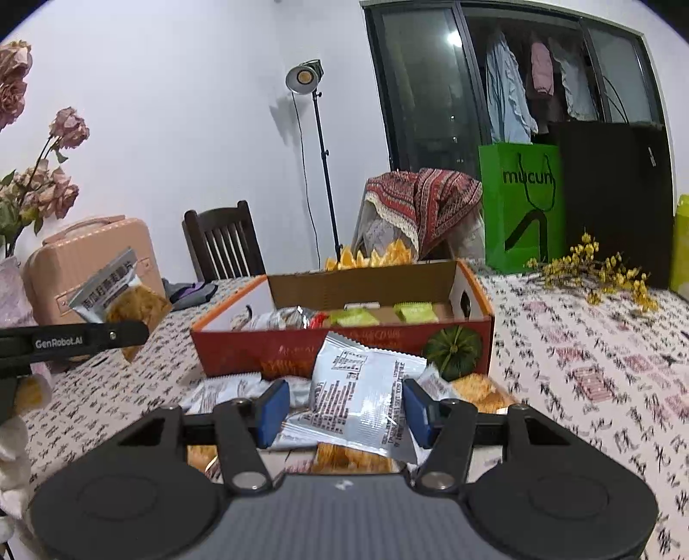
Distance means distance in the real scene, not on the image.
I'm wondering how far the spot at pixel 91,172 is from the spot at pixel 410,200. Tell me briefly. roughly 1.118 metres
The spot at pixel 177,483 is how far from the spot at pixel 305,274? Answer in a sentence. It's about 0.490 metres.
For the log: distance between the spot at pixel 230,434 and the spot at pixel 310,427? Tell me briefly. Roughly 0.059 metres in a straight line.
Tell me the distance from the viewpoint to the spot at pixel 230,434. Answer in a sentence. It's 0.073 metres away.
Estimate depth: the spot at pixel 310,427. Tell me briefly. Around 0.127 metres.
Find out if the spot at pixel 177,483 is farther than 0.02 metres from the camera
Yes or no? Yes.
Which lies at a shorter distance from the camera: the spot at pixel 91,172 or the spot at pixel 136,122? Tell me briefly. Closer: the spot at pixel 91,172
